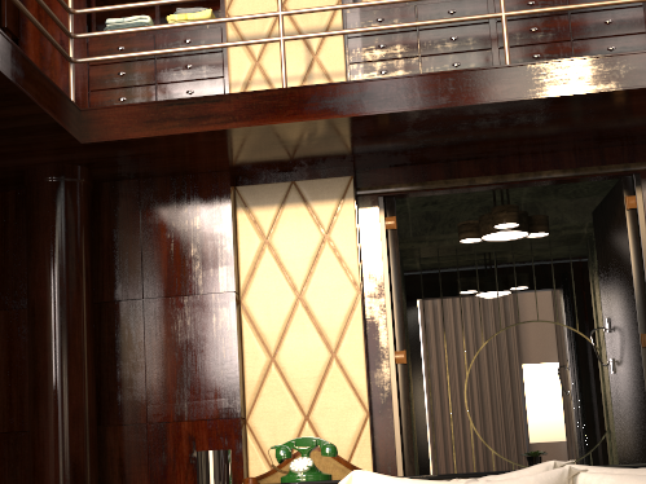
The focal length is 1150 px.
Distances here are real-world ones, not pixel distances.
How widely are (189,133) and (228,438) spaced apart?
1457 millimetres

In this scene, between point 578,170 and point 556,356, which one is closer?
point 578,170

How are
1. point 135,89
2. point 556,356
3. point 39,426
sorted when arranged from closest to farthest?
point 39,426 < point 135,89 < point 556,356

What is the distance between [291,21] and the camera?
5907mm

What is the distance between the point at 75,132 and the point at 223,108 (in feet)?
2.17

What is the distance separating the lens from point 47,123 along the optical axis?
15.7ft

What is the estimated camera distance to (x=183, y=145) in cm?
523

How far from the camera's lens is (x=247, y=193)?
574 cm

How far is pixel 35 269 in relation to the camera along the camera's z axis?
5.31 m

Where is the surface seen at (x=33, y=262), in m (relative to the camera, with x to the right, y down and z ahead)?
(-1.36, 0.09, 5.33)

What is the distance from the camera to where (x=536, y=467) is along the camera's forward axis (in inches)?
118

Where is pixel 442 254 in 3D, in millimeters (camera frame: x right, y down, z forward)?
(774, 82, 7515)

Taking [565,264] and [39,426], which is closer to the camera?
[39,426]

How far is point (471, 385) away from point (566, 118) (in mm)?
2581

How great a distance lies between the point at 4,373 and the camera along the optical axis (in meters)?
5.60

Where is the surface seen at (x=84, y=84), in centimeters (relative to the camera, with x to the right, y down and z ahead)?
(-125, -83, 601)

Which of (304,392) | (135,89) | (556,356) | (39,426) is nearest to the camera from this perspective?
(39,426)

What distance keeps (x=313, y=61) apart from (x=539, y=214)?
2050 mm

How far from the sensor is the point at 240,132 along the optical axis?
5097 mm

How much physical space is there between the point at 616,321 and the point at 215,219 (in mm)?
2154

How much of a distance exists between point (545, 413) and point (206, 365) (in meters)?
2.67

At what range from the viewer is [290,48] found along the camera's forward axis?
19.2 ft
